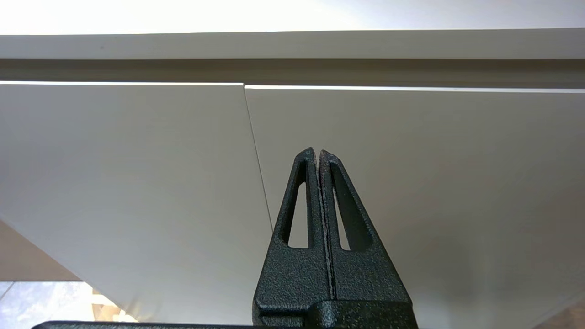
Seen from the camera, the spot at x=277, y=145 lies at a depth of 334 millimetres.
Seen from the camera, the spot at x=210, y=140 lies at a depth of 343 millimetres.
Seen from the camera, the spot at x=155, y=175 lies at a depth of 399 millimetres.
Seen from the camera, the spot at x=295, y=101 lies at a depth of 292 millimetres.
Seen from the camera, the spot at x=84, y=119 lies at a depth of 342 millimetres.
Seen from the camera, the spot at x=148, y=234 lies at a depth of 516 millimetres.
